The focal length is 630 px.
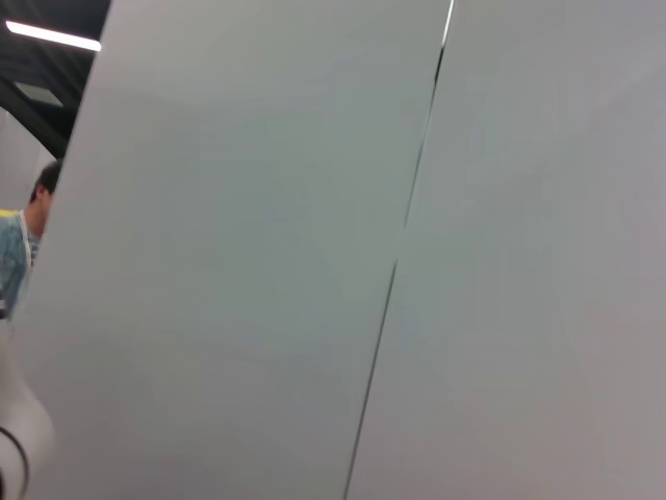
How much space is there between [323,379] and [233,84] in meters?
0.355

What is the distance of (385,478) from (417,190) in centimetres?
32.7

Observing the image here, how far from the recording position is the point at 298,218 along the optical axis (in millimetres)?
723

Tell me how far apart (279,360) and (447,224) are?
24.8cm

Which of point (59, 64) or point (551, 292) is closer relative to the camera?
point (551, 292)

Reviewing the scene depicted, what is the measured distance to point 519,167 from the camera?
734mm

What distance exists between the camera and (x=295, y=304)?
716mm

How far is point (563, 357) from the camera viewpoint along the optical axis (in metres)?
0.730

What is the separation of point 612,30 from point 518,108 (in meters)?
0.146

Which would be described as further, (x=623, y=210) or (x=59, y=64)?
(x=59, y=64)

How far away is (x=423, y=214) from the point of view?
728mm

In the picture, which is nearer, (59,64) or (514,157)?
(514,157)

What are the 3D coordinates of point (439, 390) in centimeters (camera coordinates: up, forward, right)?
(-15.7, 71.9, 11.3)

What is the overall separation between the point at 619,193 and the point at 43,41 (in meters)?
3.218

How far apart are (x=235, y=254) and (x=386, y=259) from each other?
173mm

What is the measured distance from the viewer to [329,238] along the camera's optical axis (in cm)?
72.2

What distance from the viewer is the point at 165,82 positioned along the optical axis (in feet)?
2.414

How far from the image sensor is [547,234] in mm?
732

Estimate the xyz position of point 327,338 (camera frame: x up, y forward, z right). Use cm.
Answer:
(-9.8, 71.5, -1.5)

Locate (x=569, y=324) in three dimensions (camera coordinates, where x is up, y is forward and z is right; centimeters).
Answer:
(-8.4, 73.0, 26.4)

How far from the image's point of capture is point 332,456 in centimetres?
70.4
